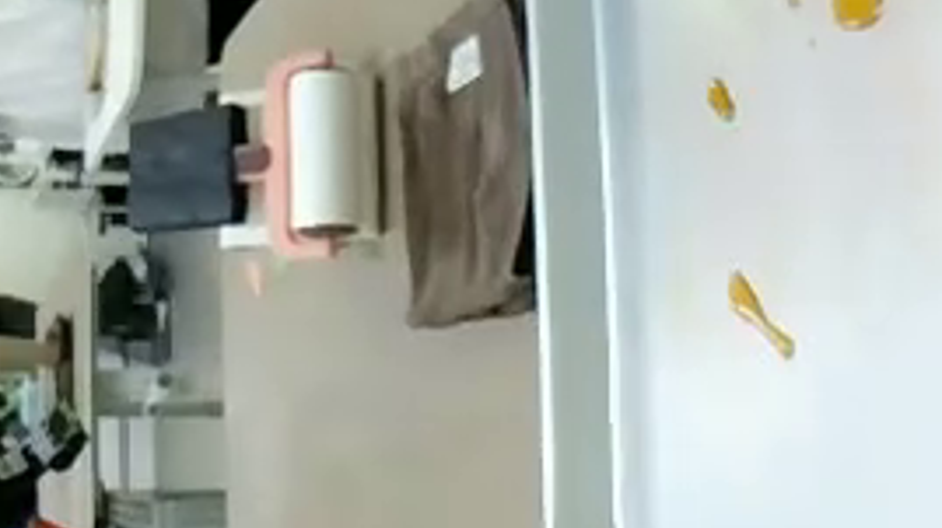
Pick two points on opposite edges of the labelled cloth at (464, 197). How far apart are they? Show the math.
True size ≈ 16.3 cm
Opposite edges: (452, 15), (473, 315)
Size in pixels = √((473 − 452)² + (315 − 15)²) = 301 px
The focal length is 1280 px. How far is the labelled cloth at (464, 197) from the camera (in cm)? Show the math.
Distance = focal length × true size / size in pixels = 1280 × 16.3 / 301 = 69.3 cm
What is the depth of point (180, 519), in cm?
250.1
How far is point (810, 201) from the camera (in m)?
0.41
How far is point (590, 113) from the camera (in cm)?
54.5
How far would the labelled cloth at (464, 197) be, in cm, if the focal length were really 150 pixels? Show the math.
Distance = focal length × true size / size in pixels = 150 × 16.3 / 301 = 8.1 cm
